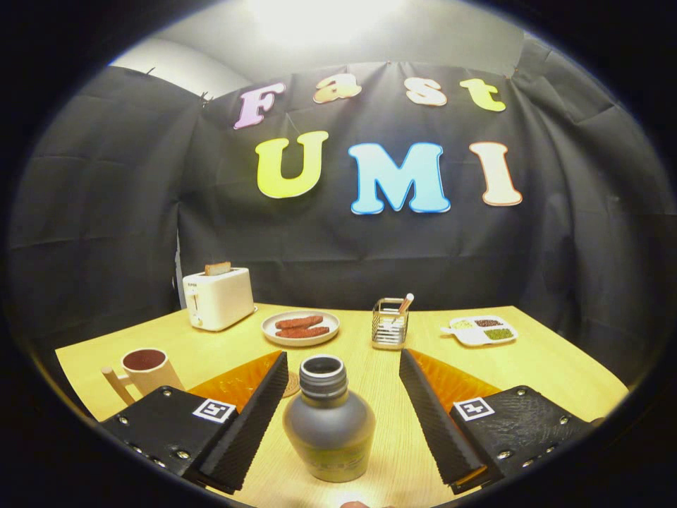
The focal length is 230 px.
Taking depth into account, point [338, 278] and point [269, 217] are 37.2 cm apart.
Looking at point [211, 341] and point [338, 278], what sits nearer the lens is point [211, 341].
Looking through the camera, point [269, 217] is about 84.2 cm away.
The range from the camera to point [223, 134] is 94.0 cm.
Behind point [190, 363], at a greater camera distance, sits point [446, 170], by 29.9 cm.
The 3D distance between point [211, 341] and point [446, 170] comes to 87.0 cm.
